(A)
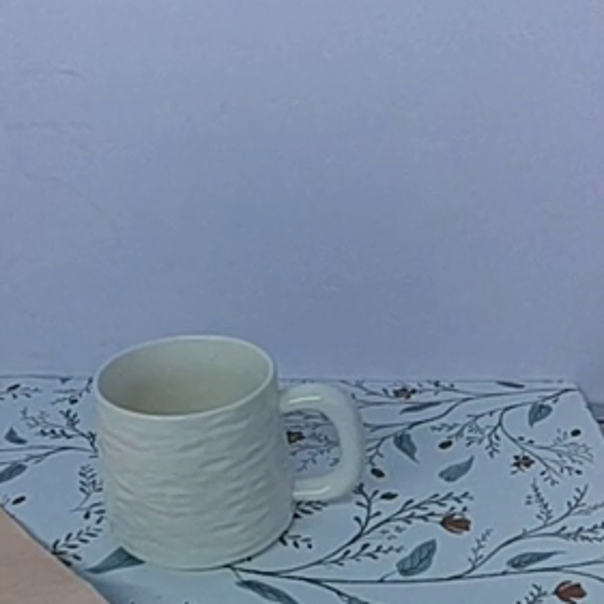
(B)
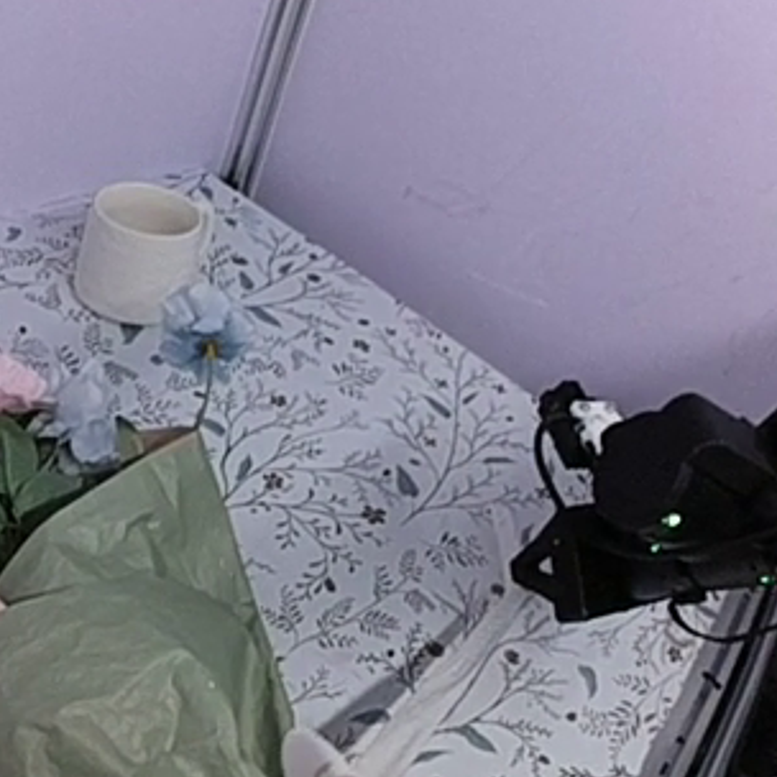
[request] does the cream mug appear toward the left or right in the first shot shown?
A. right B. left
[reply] B
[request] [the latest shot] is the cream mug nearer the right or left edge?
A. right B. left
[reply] B
